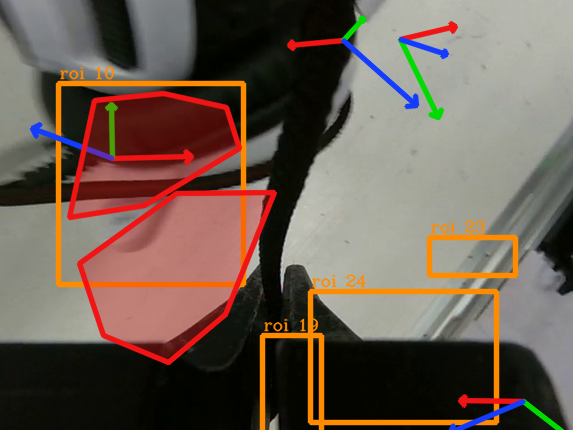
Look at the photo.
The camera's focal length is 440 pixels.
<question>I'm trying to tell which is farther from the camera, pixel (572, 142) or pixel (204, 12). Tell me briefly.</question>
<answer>Pixel (572, 142), I'd say.</answer>
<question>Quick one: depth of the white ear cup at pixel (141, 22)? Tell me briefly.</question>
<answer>9.2 centimeters.</answer>
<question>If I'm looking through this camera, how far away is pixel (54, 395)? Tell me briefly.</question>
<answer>Around 3.3 centimeters.</answer>
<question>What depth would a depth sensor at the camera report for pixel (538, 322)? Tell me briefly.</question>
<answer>Depth: 40.7 centimeters.</answer>
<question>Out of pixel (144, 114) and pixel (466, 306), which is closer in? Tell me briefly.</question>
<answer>Pixel (144, 114) is nearer.</answer>
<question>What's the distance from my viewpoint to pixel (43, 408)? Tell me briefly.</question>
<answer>It's roughly 3.2 centimeters from the lens.</answer>
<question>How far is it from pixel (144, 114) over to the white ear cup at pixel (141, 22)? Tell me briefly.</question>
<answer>~2.5 centimeters</answer>
